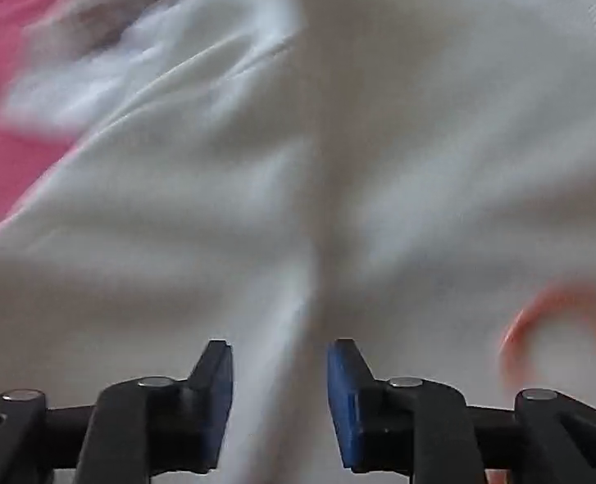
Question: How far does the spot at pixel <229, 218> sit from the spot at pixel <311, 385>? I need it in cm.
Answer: The distance is about 6.5 centimetres.

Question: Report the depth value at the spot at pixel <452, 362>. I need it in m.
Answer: Somewhere near 0.170 metres.

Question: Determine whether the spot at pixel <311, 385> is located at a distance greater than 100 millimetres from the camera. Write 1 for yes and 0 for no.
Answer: 1

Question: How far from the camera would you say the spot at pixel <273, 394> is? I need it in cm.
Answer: 18.2 centimetres, roughly.

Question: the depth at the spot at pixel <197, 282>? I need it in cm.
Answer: It's 20.6 centimetres away.

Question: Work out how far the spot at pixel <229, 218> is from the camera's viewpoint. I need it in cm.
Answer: That's 21.0 centimetres.

